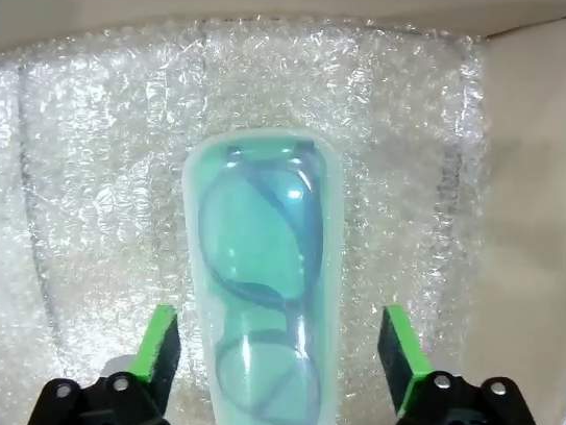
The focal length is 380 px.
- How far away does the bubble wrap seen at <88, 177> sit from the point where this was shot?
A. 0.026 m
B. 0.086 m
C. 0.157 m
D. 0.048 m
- C.
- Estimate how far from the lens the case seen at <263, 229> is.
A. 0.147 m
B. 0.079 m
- A.
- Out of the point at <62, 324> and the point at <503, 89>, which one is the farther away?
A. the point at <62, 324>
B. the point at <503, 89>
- A.
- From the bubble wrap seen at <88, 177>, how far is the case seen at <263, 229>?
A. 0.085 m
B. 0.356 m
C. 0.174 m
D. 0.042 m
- A.
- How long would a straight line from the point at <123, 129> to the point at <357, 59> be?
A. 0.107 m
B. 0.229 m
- A.
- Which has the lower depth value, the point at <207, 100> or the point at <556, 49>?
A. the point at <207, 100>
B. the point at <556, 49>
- B.
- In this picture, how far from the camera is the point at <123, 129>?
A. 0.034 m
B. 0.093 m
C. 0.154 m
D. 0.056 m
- C.
